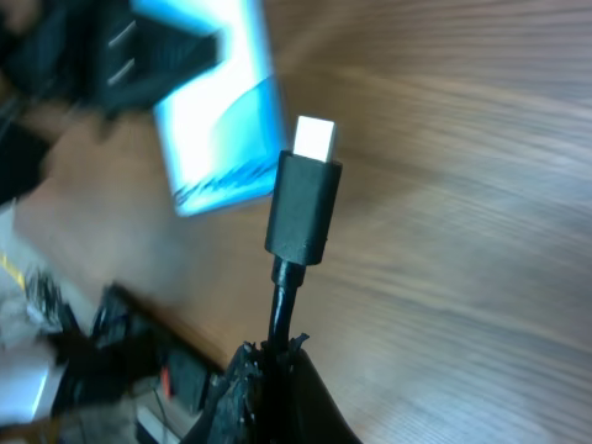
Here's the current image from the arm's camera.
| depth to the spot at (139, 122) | 56 cm. |
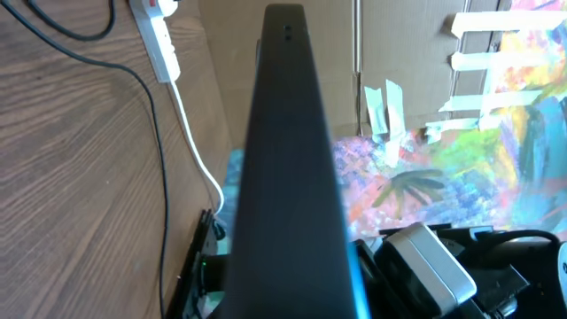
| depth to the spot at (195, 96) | 68 cm. |
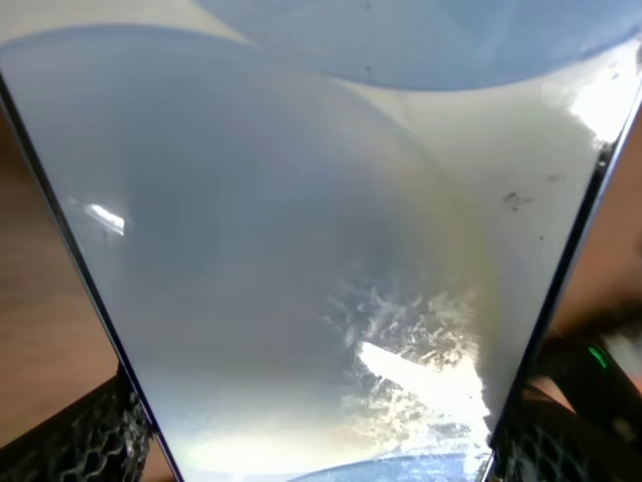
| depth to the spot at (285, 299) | 7 cm. |
